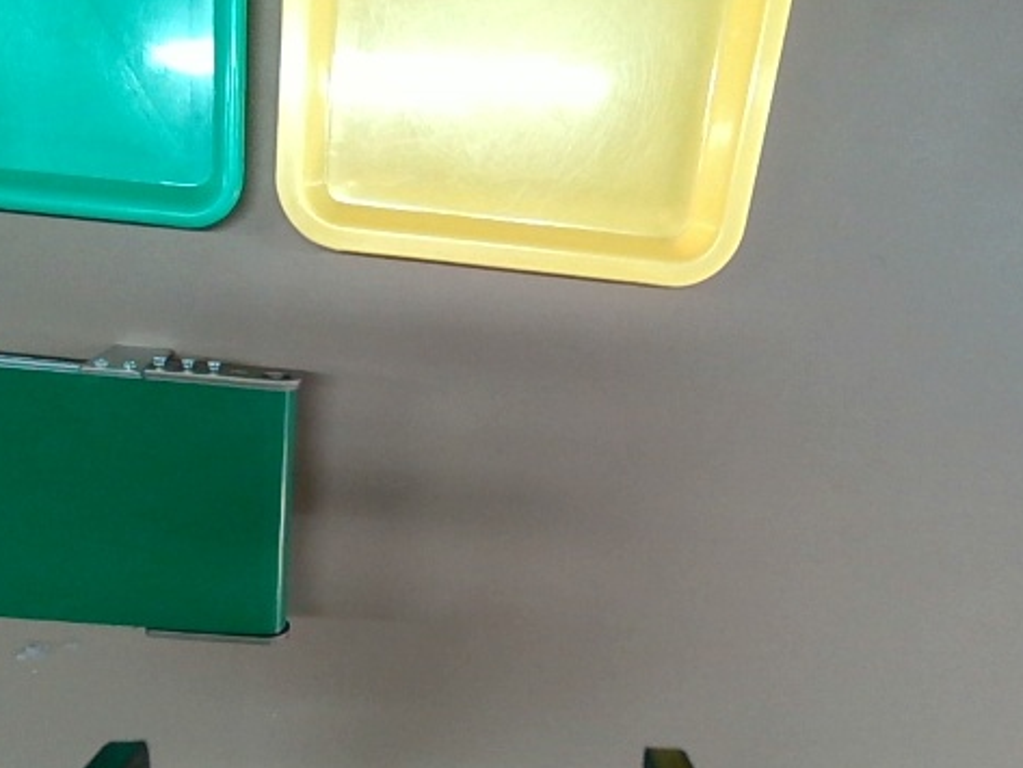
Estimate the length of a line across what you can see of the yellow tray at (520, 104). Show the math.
Actual size ≈ 26.3 cm
Opposite edges: (282, 95), (766, 115)
Apparent size = √((766 - 282)² + (115 - 95)²) = 484 px
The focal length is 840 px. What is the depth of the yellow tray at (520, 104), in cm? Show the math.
Distance = focal length · actual size / apparent size = 840 · 26.3 / 484 = 45.6 cm
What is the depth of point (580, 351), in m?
0.521
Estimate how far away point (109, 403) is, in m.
0.448
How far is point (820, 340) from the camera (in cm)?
52.5
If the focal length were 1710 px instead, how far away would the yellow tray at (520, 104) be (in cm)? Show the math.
Distance = focal length · actual size / apparent size = 1710 · 26.3 / 484 = 92.9 cm
